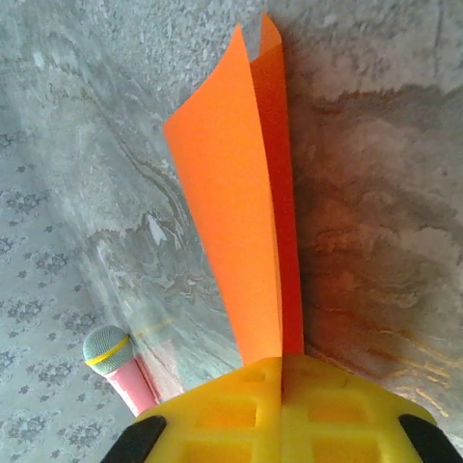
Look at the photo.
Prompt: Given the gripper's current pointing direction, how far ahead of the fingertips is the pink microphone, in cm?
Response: Roughly 25.6cm.

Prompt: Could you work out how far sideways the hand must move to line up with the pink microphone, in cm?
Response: 19.1cm to the left.

